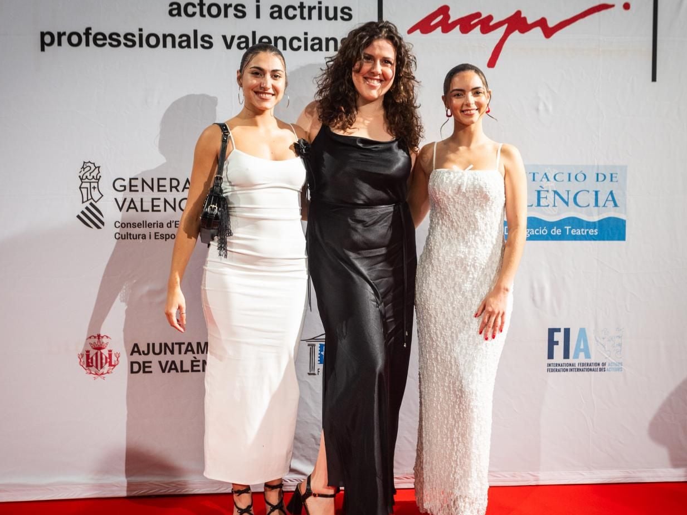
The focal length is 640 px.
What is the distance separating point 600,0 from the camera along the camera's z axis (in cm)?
320

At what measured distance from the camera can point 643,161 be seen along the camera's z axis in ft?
10.6

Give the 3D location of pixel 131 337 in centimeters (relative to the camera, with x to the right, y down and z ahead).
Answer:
(-104, 39, 319)

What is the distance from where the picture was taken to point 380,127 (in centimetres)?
265

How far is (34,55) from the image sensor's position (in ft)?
10.2

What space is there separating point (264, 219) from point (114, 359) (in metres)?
1.22

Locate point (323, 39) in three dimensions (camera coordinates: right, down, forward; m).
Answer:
(-0.09, -1.06, 3.14)

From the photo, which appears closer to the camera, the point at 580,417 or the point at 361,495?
the point at 361,495

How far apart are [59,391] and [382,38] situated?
2254 mm

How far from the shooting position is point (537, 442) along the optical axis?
129 inches

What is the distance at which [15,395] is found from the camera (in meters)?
3.16

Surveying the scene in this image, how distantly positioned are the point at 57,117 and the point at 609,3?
2770 millimetres

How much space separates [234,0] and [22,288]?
1720 millimetres

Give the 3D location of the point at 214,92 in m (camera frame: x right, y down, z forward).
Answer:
(-0.62, -0.80, 3.15)

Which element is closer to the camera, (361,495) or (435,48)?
(361,495)

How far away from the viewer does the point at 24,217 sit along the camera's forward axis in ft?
10.3

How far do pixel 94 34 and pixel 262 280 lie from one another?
1537 mm

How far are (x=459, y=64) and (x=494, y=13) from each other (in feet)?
1.71

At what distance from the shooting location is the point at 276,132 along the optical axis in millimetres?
2638

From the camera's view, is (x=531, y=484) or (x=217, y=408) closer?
(x=217, y=408)

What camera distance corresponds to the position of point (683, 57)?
10.6 feet
